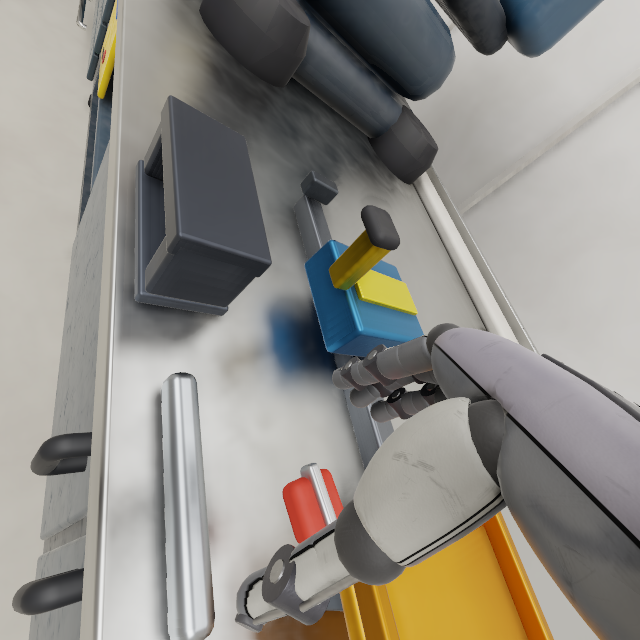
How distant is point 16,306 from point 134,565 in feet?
3.701

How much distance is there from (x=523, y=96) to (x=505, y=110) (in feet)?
0.261

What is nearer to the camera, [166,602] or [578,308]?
[166,602]

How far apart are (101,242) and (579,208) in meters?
1.580

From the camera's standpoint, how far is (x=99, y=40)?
1.352 metres

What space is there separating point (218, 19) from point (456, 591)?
77.0 cm

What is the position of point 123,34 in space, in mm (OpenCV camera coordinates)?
(-227, -329, 400)

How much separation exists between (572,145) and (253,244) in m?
1.664

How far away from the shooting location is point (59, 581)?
290 mm

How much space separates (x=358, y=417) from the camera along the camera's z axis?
1.062 feet

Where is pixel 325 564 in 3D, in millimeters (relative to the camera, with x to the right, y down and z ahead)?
(1, 61, 87)

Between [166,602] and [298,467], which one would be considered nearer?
[166,602]

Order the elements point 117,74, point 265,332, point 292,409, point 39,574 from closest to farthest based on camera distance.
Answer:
point 292,409 → point 265,332 → point 117,74 → point 39,574

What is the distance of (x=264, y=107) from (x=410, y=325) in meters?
0.442

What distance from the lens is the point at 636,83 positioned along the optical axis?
49.09 inches

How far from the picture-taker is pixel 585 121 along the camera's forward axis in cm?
134.6

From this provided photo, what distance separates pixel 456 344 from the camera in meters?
0.099

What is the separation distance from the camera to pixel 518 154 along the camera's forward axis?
59.77 inches

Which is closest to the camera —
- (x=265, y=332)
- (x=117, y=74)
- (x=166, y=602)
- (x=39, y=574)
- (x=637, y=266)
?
(x=166, y=602)

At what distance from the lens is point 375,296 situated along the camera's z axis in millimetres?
317

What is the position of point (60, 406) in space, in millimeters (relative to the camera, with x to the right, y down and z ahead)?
(-568, 189, 759)

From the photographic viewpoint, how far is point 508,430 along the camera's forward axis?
6.7cm

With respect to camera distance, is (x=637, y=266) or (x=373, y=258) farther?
(x=637, y=266)
